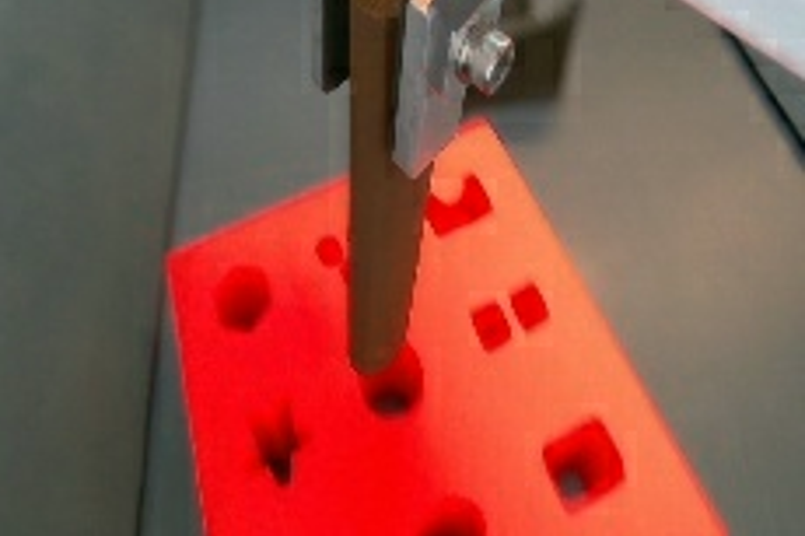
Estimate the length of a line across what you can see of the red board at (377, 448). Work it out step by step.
Actual size ≈ 22.7 cm
Edges: (208, 521), (617, 346)
Size in pixels = sqrt((617 - 208)^2 + (521 - 346)^2) = 445 px
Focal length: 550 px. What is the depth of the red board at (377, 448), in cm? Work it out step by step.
Depth = focal length * actual size / size in pixels = 550 * 22.7 / 445 = 28.1 cm
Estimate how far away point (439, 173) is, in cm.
36.6
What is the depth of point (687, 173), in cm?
41.8
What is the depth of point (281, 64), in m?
0.509
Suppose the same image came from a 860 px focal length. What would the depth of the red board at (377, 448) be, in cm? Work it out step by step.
Depth = focal length * actual size / size in pixels = 860 * 22.7 / 445 = 43.9 cm
